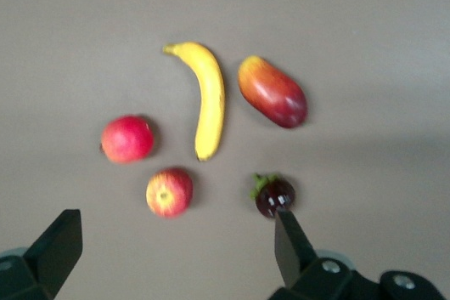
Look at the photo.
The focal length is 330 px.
State the lateral offset of the all-red round fruit at x=126, y=137 with respect to the gripper tips. In cm, please.
I'd say 9.7 cm to the left.
How should the jaws travel relative to themselves to get to the banana at x=193, y=53? In cm, please.
That's 0.1 cm to the right, 10.8 cm up and 33.9 cm forward.
What is the forward (approach-axis) distance from the jaw tips to the all-red round fruit at x=126, y=137? In cm, please.
I'd say 32.5 cm.
